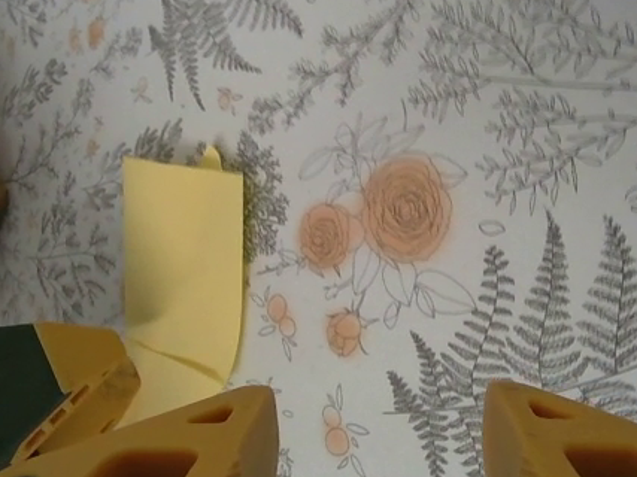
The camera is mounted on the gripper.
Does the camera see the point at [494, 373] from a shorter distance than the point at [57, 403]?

yep

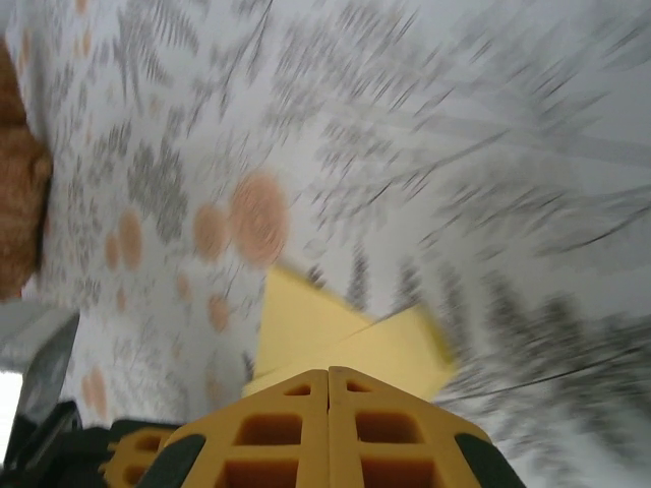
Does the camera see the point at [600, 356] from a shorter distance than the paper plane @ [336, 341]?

yep

